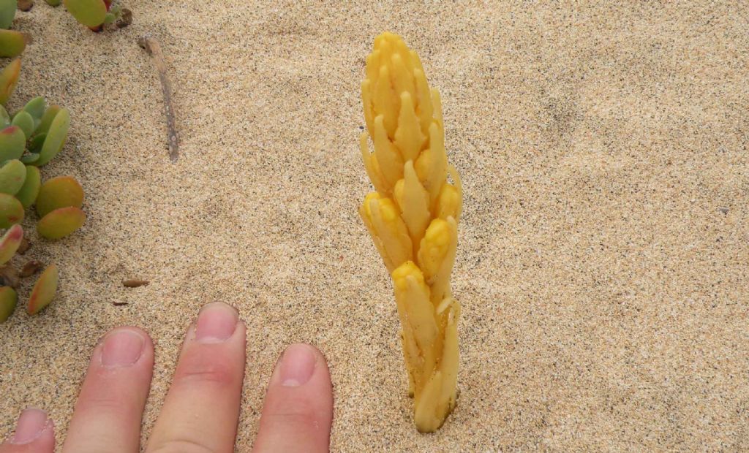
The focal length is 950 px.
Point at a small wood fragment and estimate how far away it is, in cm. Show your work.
Location: (166, 93)
Endpoints: (151, 37), (175, 160)
Span in pixels = sqrt((175 - 151)**2 + (160 - 37)**2) = 125 px
Actual span ~ 2.9 cm
Depth = focal length * actual span / span in pixels = 950 * 2.9 / 125 = 22.0 cm
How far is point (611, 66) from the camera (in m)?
0.220
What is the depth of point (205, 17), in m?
0.236
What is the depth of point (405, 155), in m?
0.133
